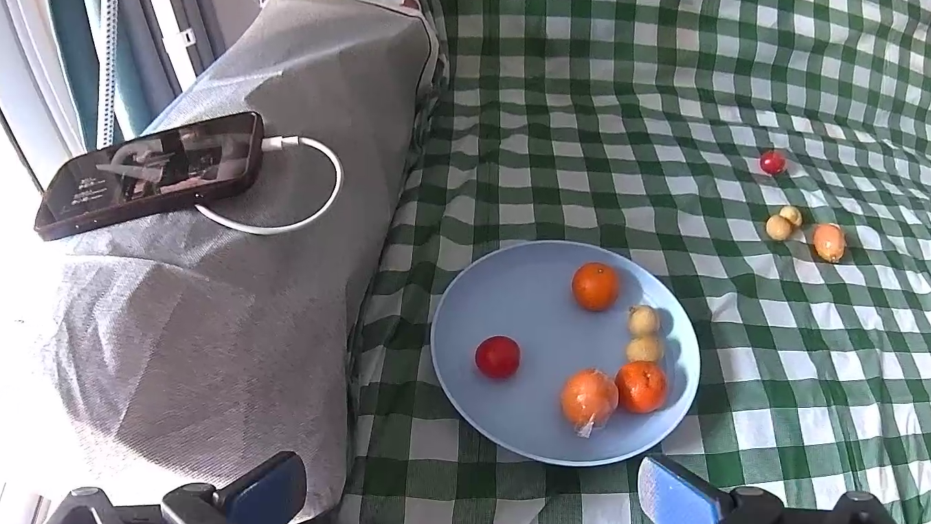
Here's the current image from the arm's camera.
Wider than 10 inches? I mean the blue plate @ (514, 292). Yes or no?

No.

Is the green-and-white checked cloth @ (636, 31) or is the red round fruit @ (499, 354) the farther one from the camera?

The green-and-white checked cloth.

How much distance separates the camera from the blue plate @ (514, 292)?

15.9 inches.

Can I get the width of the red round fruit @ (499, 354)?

1.2 inches.

